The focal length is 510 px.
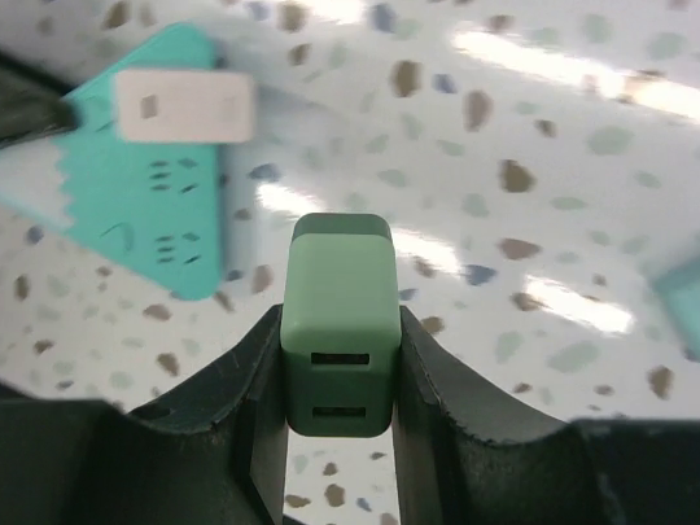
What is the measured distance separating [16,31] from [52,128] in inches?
5.17

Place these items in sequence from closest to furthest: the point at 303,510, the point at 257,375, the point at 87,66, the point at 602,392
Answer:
the point at 303,510
the point at 257,375
the point at 602,392
the point at 87,66

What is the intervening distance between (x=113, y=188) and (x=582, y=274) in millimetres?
251

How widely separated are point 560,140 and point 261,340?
206 millimetres

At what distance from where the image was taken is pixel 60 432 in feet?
0.110

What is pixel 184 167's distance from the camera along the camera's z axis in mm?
266

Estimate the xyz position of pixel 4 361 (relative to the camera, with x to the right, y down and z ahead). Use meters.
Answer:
(-0.273, 0.078, 0.397)

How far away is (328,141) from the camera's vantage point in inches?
11.25

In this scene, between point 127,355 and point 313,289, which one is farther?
point 127,355

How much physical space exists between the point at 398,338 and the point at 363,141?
190 millimetres

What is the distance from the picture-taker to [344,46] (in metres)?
0.269

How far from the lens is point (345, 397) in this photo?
0.103 meters

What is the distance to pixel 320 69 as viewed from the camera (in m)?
0.275

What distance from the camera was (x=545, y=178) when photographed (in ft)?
0.863

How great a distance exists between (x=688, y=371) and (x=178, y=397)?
0.285m

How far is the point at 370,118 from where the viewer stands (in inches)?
10.89

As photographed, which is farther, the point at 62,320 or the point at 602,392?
the point at 62,320

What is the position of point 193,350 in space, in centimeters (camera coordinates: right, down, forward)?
(-10.7, 6.0, 34.8)

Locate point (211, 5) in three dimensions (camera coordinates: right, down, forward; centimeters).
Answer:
(-7.7, -14.3, 28.0)

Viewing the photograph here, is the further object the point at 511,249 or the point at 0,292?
the point at 0,292

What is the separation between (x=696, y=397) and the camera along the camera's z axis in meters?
0.274

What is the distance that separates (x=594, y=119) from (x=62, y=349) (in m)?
0.384

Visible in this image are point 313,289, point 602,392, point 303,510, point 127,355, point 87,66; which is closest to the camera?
point 303,510
